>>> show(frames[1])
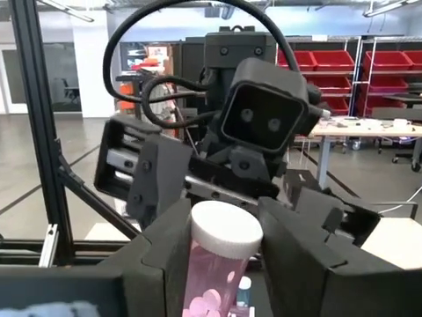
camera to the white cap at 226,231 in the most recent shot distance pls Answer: about 0.10 metres
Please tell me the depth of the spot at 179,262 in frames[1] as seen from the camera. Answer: about 0.07 metres
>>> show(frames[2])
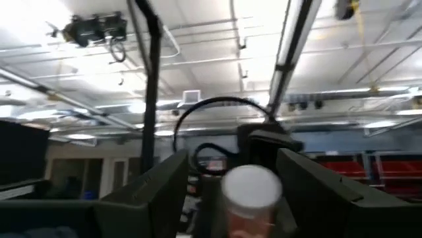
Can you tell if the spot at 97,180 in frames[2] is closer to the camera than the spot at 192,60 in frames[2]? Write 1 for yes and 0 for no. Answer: 0
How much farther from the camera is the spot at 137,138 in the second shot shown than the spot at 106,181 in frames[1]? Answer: 5.35 metres
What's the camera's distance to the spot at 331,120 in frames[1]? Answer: about 2.75 metres
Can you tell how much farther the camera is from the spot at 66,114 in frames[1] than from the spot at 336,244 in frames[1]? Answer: about 5.27 metres
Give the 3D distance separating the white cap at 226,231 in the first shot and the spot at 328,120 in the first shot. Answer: about 2.89 metres
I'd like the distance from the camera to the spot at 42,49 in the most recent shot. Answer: about 2.86 metres
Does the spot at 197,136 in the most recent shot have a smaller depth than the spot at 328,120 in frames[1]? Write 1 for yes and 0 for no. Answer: 0
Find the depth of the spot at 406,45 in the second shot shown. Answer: about 2.80 metres
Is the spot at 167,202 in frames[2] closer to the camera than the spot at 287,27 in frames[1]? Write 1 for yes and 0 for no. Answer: 1
